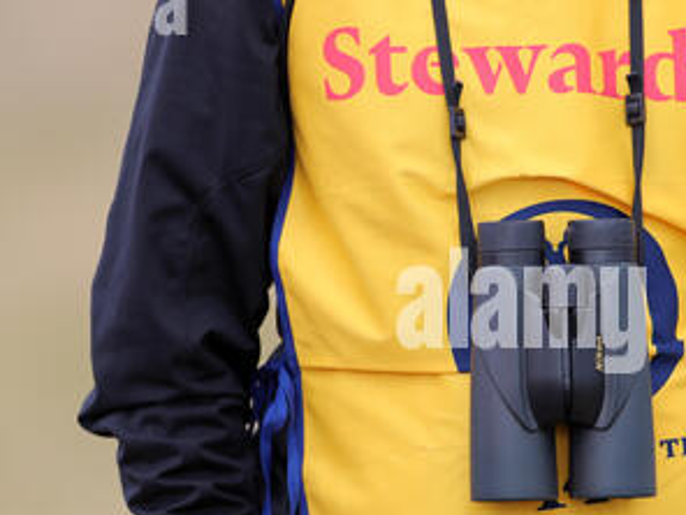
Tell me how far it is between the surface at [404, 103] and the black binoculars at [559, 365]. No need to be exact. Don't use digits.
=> Seventeen centimetres
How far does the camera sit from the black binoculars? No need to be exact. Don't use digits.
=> One hundred six centimetres
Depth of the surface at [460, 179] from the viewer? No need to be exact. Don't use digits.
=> One hundred nine centimetres
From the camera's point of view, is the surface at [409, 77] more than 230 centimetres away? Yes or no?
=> No
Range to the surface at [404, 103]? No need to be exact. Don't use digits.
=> One hundred ten centimetres
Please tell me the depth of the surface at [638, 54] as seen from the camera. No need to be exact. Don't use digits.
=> One hundred eleven centimetres
